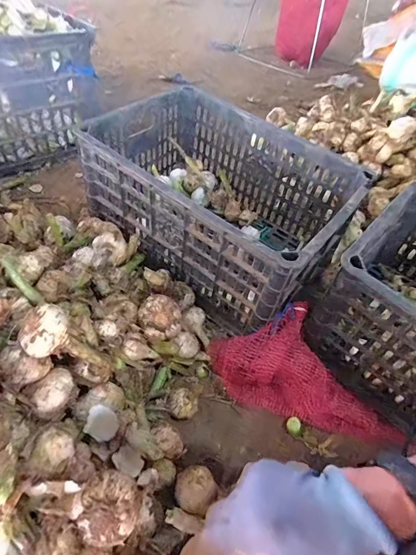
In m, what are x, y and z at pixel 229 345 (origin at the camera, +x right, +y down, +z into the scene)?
(0.033, 0.102, 0.516)

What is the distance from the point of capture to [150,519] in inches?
14.91

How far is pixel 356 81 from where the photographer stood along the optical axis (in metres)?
1.44

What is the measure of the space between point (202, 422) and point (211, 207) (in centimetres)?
45.2

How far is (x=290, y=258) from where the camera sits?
0.43 m

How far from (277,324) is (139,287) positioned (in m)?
0.24

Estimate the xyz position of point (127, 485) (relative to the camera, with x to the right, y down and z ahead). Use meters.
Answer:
(-0.082, 0.210, 0.345)

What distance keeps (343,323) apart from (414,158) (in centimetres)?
52.7

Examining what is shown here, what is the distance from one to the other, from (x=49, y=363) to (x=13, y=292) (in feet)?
0.32

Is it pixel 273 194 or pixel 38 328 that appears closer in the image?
pixel 38 328

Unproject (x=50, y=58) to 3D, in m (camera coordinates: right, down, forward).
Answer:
(-0.339, -0.469, 0.733)

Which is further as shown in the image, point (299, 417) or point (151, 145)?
point (151, 145)

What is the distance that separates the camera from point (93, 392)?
0.43 m

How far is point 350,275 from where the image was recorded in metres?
0.44

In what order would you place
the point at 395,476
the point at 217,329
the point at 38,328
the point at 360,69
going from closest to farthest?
the point at 395,476 → the point at 38,328 → the point at 217,329 → the point at 360,69

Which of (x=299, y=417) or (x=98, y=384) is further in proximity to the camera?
(x=299, y=417)

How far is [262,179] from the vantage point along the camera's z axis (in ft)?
2.33

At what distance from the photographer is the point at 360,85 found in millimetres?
1466

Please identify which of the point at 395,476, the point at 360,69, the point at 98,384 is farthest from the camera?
the point at 360,69

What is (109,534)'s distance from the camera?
326 millimetres

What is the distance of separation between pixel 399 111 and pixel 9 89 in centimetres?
89.1

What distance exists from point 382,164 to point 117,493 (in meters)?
0.85

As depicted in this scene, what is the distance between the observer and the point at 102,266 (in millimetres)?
539
